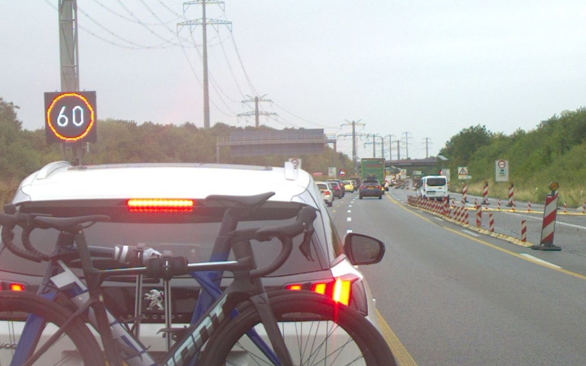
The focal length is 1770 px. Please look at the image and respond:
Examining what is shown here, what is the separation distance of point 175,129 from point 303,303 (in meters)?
0.90

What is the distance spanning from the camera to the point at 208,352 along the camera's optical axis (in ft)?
19.1

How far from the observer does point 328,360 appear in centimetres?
654

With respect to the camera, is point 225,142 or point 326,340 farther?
point 326,340

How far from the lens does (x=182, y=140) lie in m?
5.83

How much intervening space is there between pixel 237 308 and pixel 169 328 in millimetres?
505

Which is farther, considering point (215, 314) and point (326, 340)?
point (326, 340)

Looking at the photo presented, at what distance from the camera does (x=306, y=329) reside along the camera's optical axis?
6.14 meters

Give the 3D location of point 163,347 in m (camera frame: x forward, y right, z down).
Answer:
(6.44, -0.47, 0.60)

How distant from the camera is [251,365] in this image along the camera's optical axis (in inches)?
254

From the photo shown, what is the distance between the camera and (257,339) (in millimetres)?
5874

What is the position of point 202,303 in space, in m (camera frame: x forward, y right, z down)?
(6.35, -0.32, 0.43)

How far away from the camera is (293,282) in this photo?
618cm

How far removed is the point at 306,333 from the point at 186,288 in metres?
0.50

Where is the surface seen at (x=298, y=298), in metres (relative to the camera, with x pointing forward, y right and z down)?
(6.46, 0.02, 0.42)

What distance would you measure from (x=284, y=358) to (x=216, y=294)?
369 millimetres

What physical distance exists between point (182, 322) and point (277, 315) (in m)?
0.58

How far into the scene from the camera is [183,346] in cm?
589

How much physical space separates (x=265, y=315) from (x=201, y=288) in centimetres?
23

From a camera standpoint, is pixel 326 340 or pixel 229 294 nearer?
pixel 229 294

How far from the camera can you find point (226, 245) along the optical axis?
6050 millimetres
